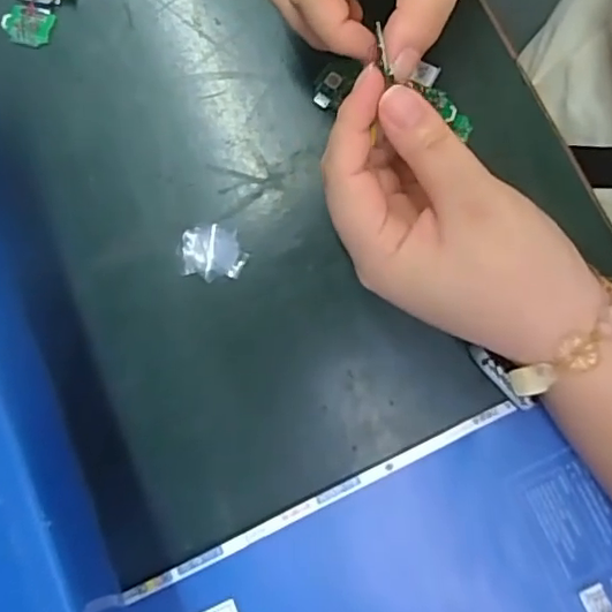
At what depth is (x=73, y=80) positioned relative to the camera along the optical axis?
308 mm

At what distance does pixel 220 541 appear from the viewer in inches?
12.65

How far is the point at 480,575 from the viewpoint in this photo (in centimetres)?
32.7

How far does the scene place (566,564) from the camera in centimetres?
32.7

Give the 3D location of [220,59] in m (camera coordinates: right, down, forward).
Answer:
(-0.045, -0.128, 0.310)

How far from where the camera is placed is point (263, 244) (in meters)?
0.314

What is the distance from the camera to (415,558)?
1.067ft

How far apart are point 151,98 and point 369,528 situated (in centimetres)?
22.6

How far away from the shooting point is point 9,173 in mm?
309

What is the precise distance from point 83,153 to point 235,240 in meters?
0.089

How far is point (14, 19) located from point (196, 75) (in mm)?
100

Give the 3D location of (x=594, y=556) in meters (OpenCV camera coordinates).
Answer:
(0.126, 0.103, 0.326)

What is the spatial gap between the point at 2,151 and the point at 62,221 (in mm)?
48

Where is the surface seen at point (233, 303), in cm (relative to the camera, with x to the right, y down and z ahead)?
(-3.6, -0.5, 31.5)

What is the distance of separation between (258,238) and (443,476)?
0.136m

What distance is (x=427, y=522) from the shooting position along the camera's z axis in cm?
32.3

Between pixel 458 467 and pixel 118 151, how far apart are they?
0.220 meters

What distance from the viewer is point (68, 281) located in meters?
0.317
